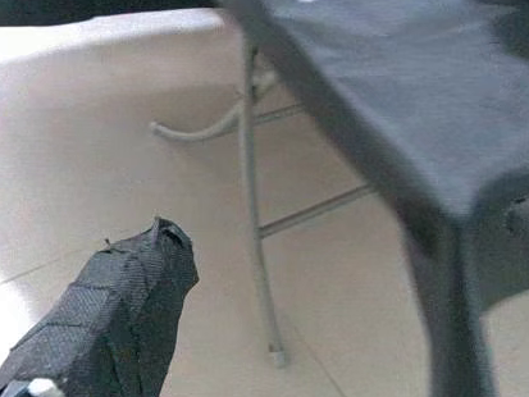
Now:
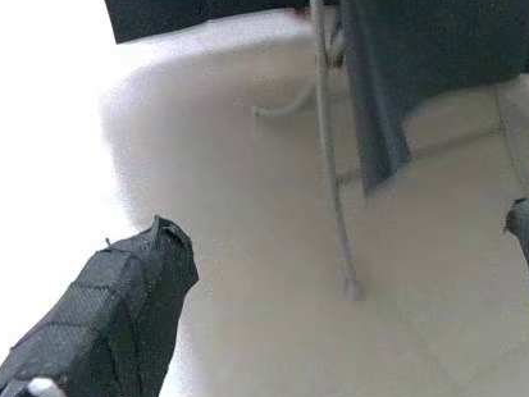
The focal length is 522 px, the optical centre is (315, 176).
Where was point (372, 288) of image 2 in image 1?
[297, 352]
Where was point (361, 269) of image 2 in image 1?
[285, 328]
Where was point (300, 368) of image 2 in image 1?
out of view
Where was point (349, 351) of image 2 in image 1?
out of view
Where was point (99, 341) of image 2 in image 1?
on the gripper
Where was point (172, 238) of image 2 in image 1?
on the gripper
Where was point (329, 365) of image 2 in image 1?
out of view
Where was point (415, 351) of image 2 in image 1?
out of view
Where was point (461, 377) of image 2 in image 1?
out of view
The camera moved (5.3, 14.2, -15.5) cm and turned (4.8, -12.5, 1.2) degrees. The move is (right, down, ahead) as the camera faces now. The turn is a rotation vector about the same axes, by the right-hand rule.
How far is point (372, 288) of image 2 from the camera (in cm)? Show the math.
In image 1: (297, 352)
Lens distortion: small
Without the rotation = (297, 352) rotated by (-4.8, 12.5, -1.2) degrees = (418, 405)
Disparity in y = 405 - 288 = 117 px
Pixels from centre = 405 - 176 = 229 px
Depth = (focal length · move down - pixels from centre · move ahead) / disparity = (522 · 14.2 - 229 · (-15.5)) / 117 = (7412.4 - (-3549.5)) / 117 = 10961.9 / 117 = 93.7 cm
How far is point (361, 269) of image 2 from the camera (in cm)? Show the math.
In image 1: (285, 328)
Lens distortion: small
Without the rotation = (285, 328) rotated by (-4.8, 12.5, -1.2) degrees = (404, 379)
Disparity in y = 379 - 269 = 110 px
Pixels from centre = 379 - 176 = 203 px
Depth = (focal length · move down - pixels from centre · move ahead) / disparity = (522 · 14.2 - 203 · (-15.5)) / 110 = (7412.4 - (-3146.5)) / 110 = 10558.9 / 110 = 96.0 cm
